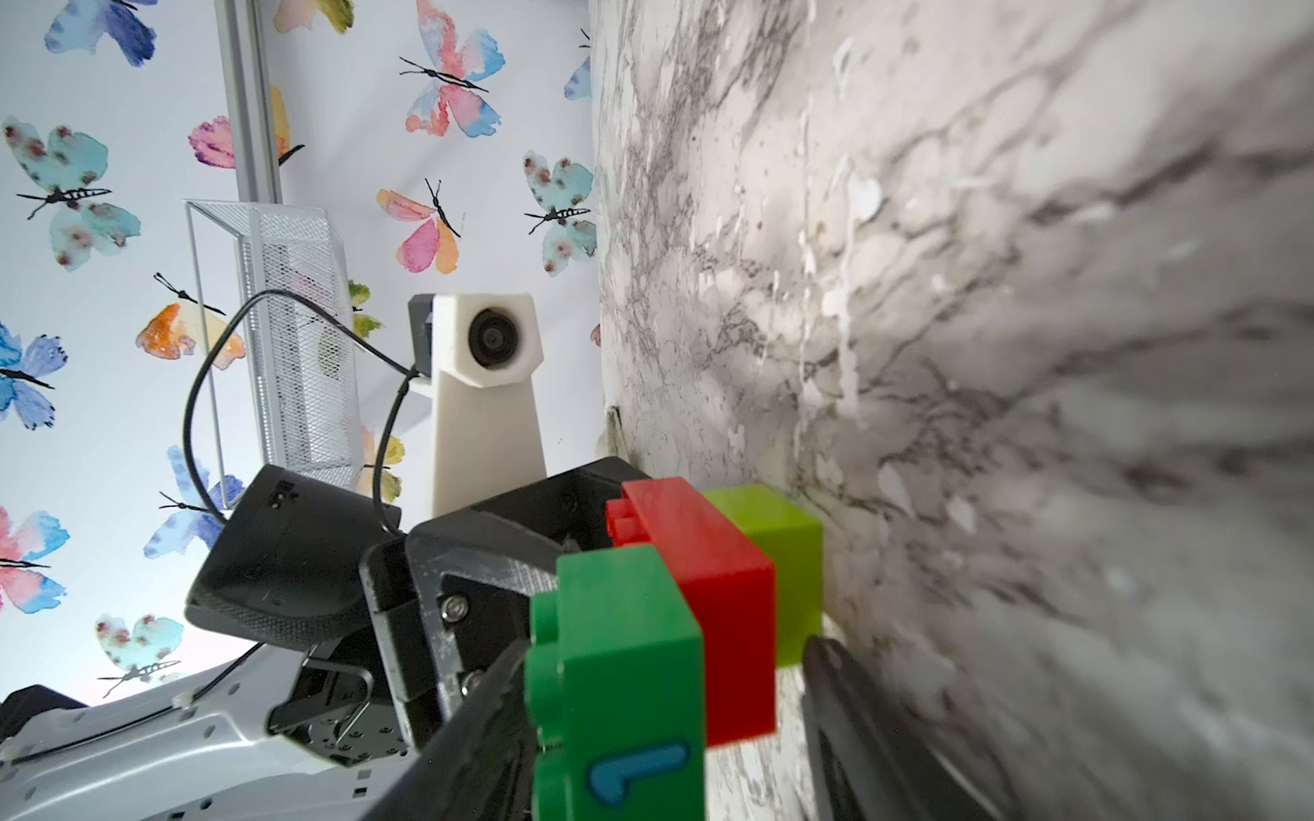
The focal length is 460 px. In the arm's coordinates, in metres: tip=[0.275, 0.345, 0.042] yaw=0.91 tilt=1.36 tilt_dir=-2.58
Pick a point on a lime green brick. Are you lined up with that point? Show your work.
Lime green brick: pixel (764, 525)
Where the gripper would land if lowered straight down: (789, 652)
Gap right in the picture ≈ -0.005 m
Gap up in the picture ≈ 0.025 m
Picture right, in the arm's axes = (cos(yaw), sin(yaw)) = (cos(0.91), sin(0.91)) = (0.614, 0.790)
Picture up, in the arm's axes = (-sin(yaw), cos(yaw)) = (-0.790, 0.614)
Move = gap right × picture right + gap up × picture up = -0.005 × (0.614, 0.790) + 0.025 × (-0.790, 0.614) = (-0.023, 0.011) m
Target = tip + move = (0.275, 0.345) + (-0.023, 0.011) = (0.252, 0.356) m
Distance to move = √((-0.023)² + 0.011²) = 0.025 m
Lined up (within 0.02 m)? 0.025 ≥ 0.02, so no
